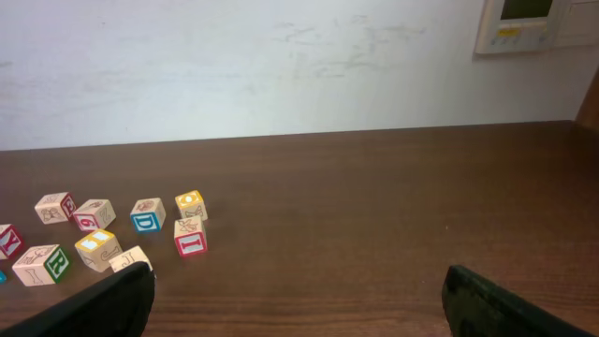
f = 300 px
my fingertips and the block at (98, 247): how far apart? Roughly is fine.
Distance from the fingertips to the block at (98, 247): 311 mm.
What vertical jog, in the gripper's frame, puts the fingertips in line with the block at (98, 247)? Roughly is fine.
It's 139 mm down in the gripper's frame.
